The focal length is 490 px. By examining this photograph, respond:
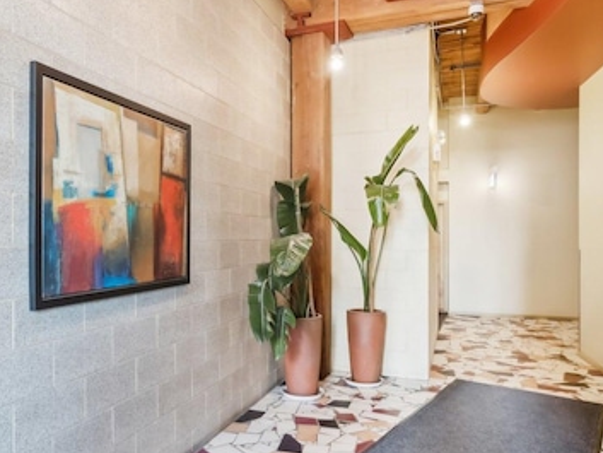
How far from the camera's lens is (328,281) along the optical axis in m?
4.51

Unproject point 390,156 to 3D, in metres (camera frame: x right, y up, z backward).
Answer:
(0.71, 0.58, -4.23)

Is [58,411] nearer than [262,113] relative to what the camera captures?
Yes

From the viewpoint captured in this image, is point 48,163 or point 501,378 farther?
point 501,378

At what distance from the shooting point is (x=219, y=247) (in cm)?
307

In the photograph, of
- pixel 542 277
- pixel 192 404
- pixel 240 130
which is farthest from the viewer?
pixel 542 277

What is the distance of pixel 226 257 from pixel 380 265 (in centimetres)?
188

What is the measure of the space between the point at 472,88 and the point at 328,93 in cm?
378

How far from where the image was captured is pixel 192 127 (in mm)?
2746

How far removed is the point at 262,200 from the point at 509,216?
216 inches

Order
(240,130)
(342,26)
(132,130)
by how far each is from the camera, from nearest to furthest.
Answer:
(132,130), (240,130), (342,26)

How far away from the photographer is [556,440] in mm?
3267

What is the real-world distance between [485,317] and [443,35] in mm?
4415

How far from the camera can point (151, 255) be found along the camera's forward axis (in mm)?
2298

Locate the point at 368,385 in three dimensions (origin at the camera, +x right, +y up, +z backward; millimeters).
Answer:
(534, -1334, -4240)

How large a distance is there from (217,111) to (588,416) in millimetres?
3318

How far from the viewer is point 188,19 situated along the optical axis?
108 inches

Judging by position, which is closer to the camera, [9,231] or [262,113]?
[9,231]

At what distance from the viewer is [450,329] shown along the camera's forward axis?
6969 mm

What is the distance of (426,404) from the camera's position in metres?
3.83

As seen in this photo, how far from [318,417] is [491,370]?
2181 mm

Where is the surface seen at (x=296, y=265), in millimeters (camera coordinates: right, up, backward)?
(-51, -265, -3352)

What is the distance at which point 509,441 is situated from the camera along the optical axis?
321 cm
